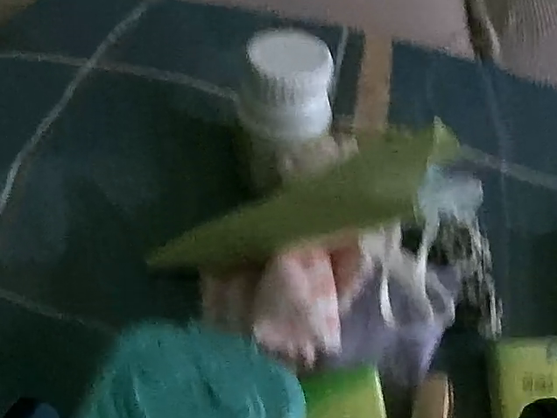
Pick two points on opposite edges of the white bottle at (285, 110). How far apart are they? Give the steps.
True span ≈ 5.6 cm
Edges: (238, 108), (331, 113)
Span in pixels = √((331 - 238)² + (113 - 108)²) = 93 px
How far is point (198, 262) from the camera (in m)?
0.294
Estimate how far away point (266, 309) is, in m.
0.227
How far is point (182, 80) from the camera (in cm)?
41.0
